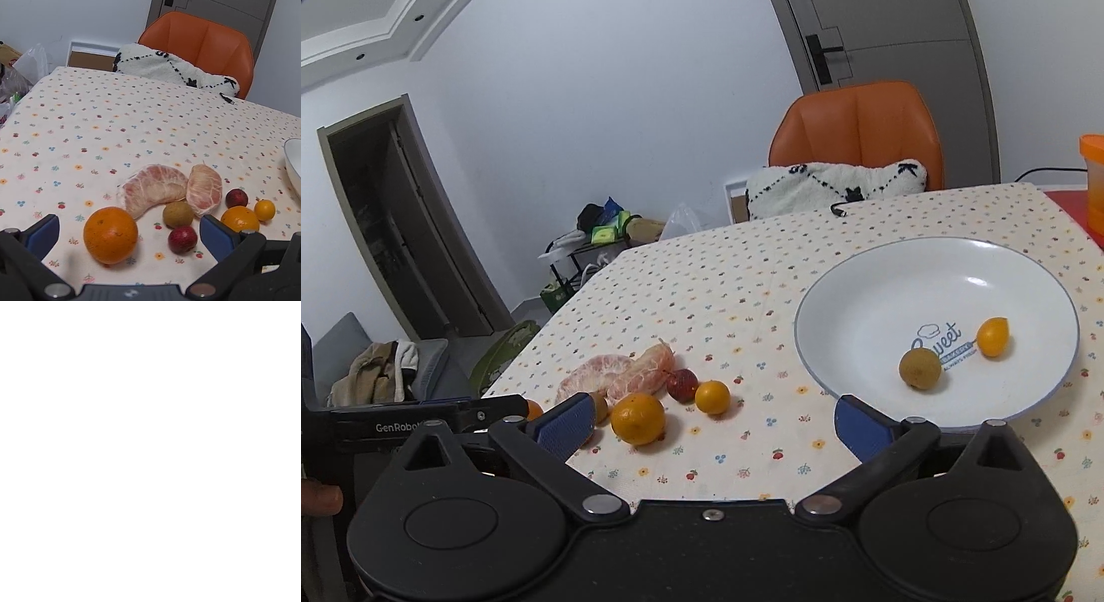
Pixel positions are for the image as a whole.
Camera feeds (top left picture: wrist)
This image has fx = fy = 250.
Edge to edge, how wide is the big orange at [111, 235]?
4.1 centimeters wide.
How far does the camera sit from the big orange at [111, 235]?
16.6 centimeters or so.
